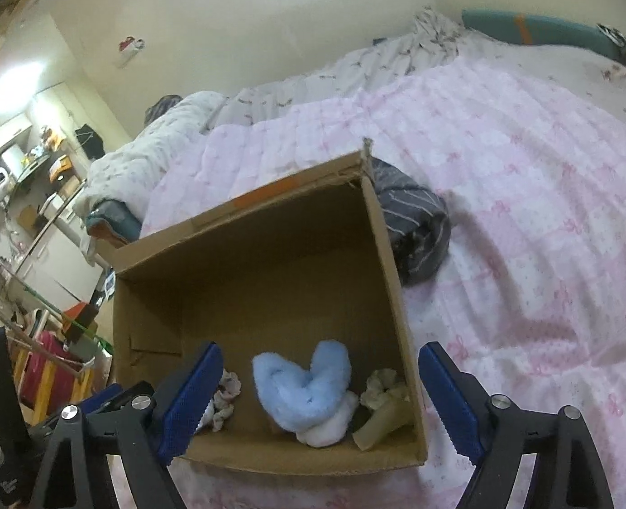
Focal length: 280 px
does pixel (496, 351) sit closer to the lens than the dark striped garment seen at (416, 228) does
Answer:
yep
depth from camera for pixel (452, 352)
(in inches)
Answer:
8.5 in
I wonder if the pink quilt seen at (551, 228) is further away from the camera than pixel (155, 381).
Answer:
nope
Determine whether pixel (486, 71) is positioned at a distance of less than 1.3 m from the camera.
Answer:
yep
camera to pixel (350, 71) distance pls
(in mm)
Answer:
972 mm
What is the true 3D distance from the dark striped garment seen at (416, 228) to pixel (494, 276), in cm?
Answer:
9.5 cm
